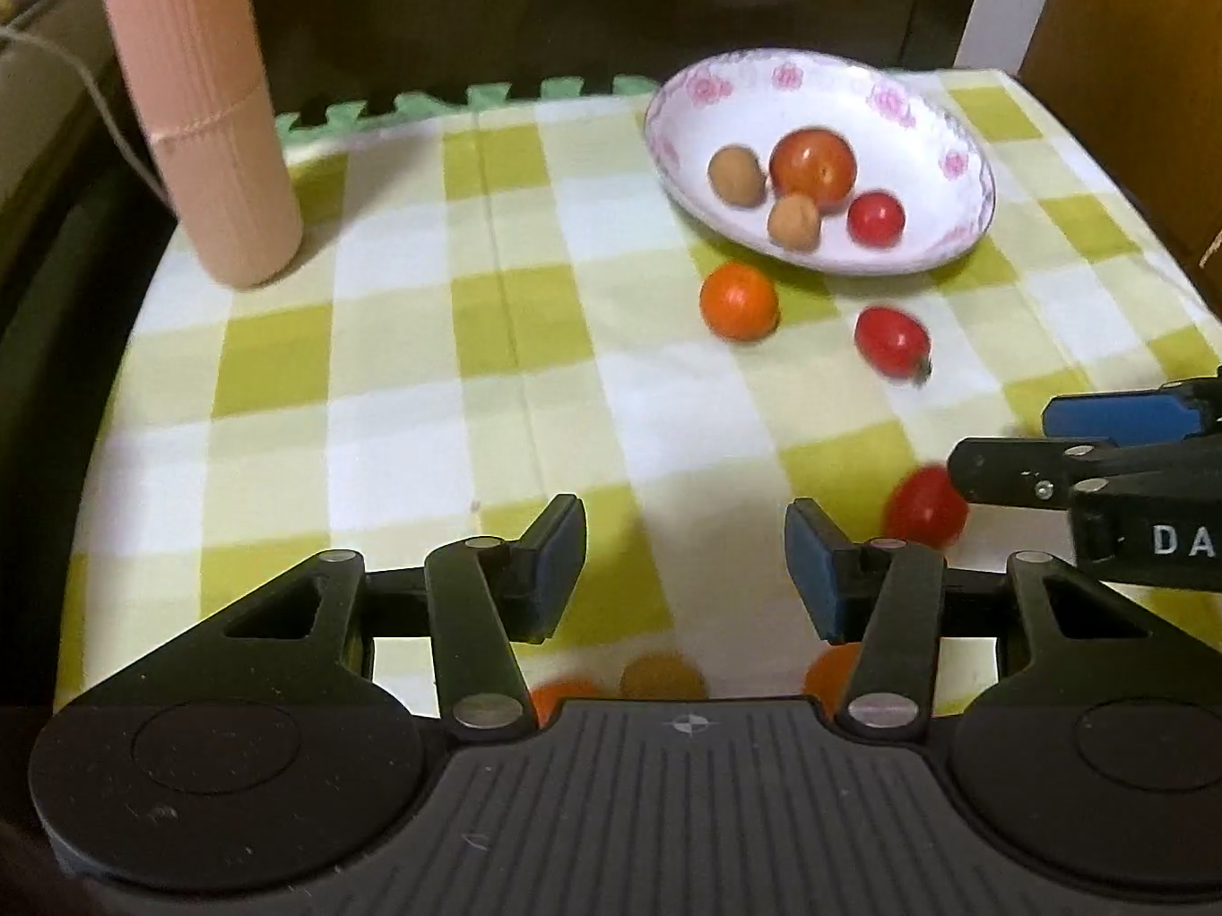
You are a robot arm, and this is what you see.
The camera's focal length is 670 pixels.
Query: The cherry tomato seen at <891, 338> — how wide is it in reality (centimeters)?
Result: About 3.2 cm, judging by the image.
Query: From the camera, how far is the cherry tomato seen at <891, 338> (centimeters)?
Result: I'd say 26.7 cm.
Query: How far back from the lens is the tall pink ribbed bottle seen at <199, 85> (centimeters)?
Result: 18.7 cm from the camera.
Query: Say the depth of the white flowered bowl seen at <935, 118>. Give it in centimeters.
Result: Roughly 35.3 cm from the viewpoint.
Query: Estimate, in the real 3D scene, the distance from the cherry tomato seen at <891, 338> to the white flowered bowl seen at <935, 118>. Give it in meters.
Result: The distance is about 0.167 m.
